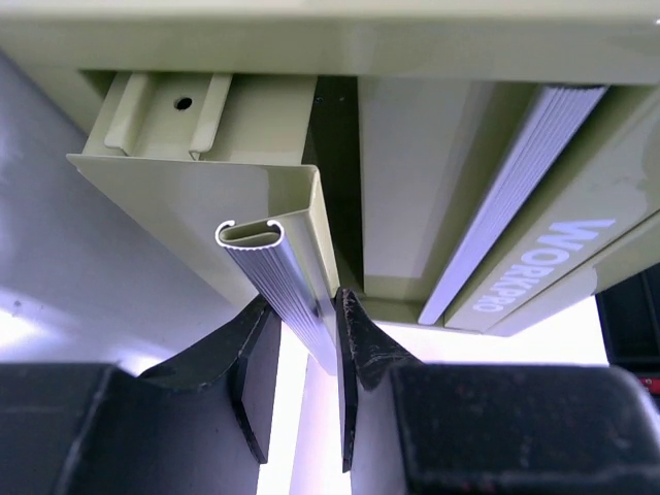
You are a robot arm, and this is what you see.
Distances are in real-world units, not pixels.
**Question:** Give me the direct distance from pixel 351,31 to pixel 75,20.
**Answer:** Around 2.3 inches

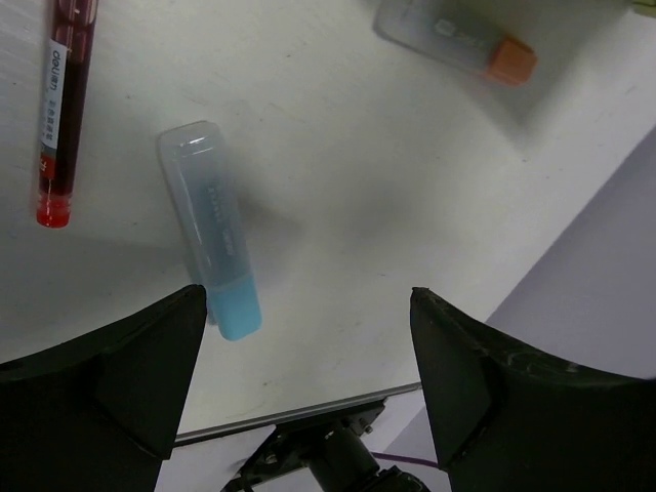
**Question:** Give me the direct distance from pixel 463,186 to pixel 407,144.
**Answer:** Around 3.5 inches

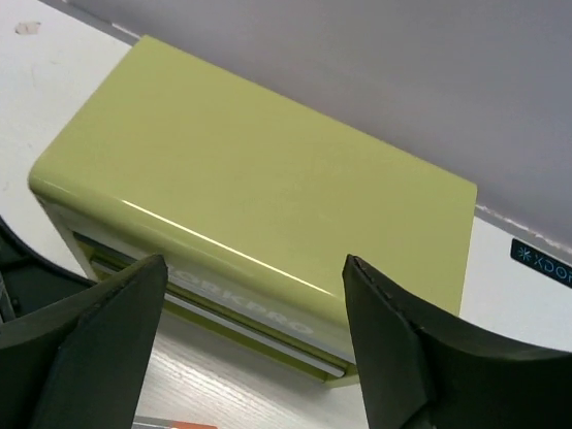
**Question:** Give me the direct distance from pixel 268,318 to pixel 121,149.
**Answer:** Around 5.9 inches

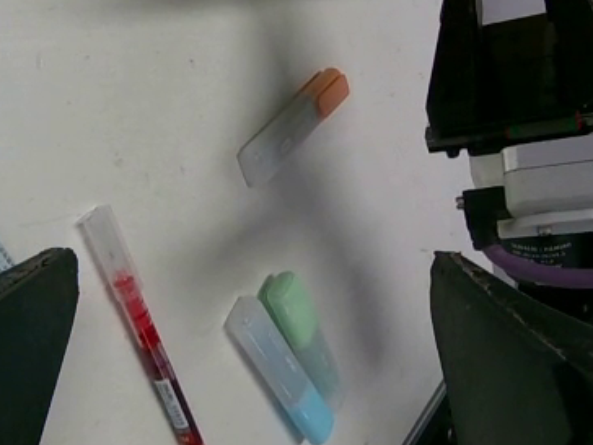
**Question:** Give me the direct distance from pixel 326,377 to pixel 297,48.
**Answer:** Around 8.1 inches

